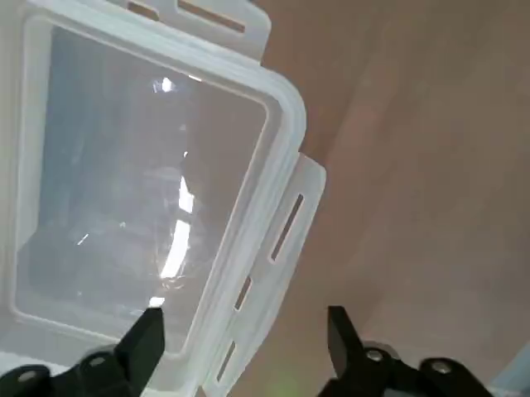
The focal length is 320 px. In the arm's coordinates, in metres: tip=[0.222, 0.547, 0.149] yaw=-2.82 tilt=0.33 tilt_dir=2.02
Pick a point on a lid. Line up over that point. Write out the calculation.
Lid: pixel (157, 138)
Spot straight below the gripper: (249, 193)
Gap right in the picture ~ -0.072 m
Gap up in the picture ~ 0.050 m
Picture right, in the arm's axes = (cos(yaw), sin(yaw)) = (cos(-2.82), sin(-2.82)) = (-0.949, -0.316)
Picture up, in the arm's axes = (-sin(yaw), cos(yaw)) = (0.316, -0.949)
Move = gap right * picture right + gap up * picture up = -0.072 * (-0.949, -0.316) + 0.050 * (0.316, -0.949) = (0.084, -0.025) m
Goal = tip + move = (0.222, 0.547) + (0.084, -0.025) = (0.306, 0.522) m
Distance to move = sqrt(0.084**2 + (-0.025)**2) = 0.088 m
Lined up before the move (within 0.02 m)? 0.088 >= 0.02, so no
